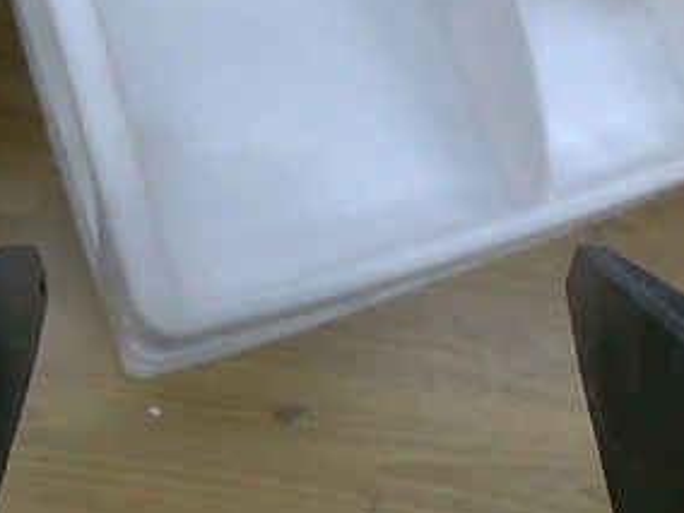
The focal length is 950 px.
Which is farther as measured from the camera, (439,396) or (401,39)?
(439,396)

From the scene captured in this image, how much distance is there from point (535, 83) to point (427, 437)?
25.6cm

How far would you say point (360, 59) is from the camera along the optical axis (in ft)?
0.77

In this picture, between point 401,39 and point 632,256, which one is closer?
point 401,39

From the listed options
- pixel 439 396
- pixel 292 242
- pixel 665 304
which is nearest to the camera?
pixel 665 304

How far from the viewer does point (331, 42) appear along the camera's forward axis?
23.5cm

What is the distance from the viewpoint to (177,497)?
0.41 metres

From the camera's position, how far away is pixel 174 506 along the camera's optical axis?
409mm

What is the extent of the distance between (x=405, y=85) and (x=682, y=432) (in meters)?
0.15

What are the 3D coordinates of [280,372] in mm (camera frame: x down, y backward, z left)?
(50, -428, 27)

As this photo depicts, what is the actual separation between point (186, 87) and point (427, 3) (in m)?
0.07

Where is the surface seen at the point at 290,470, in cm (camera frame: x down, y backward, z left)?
(9.2, -42.2, 2.3)

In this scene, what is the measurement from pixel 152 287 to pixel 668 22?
0.16m

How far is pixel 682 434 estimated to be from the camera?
105 mm

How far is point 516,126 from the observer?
0.23 metres

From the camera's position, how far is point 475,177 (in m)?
0.24

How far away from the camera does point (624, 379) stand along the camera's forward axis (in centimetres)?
12.5

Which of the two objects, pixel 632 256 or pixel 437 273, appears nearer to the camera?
pixel 437 273

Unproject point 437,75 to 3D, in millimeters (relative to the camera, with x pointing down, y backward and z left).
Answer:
(-47, -240, -24)

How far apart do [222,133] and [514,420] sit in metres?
0.27

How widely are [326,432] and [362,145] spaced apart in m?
0.22

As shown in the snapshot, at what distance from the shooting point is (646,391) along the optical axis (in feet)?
0.38

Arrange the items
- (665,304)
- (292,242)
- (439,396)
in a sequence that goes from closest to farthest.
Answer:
(665,304) < (292,242) < (439,396)
